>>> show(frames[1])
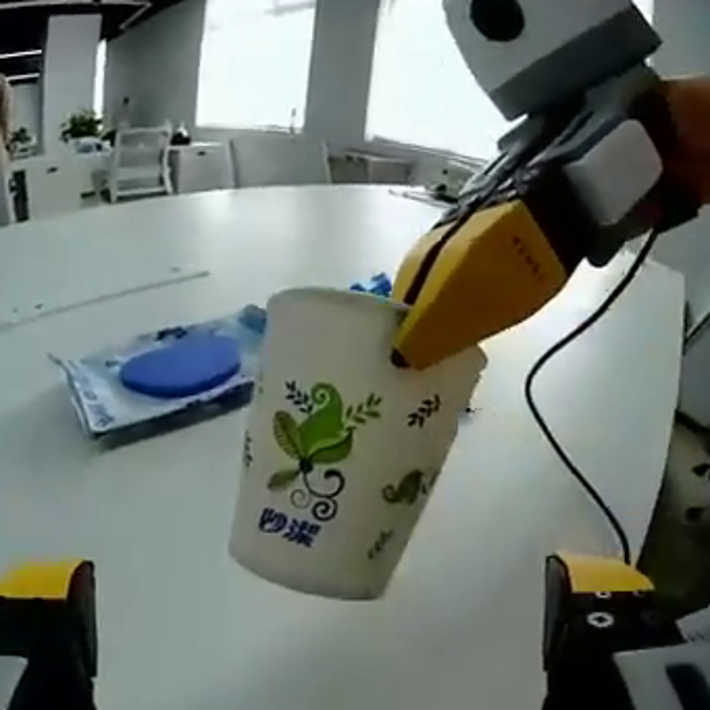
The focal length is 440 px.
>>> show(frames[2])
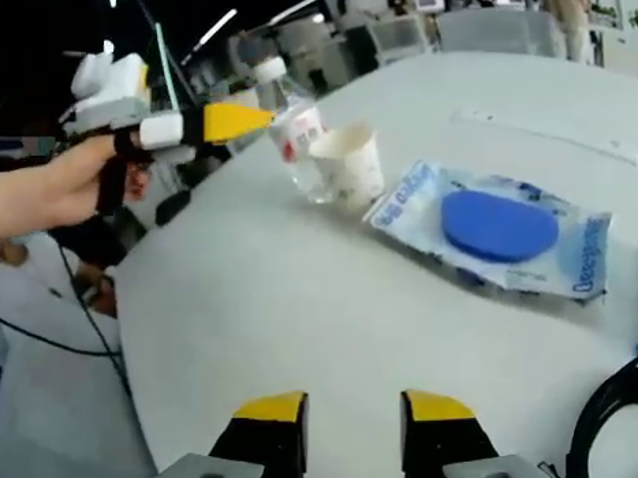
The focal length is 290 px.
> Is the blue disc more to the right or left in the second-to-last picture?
left
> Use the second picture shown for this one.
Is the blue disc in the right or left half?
right
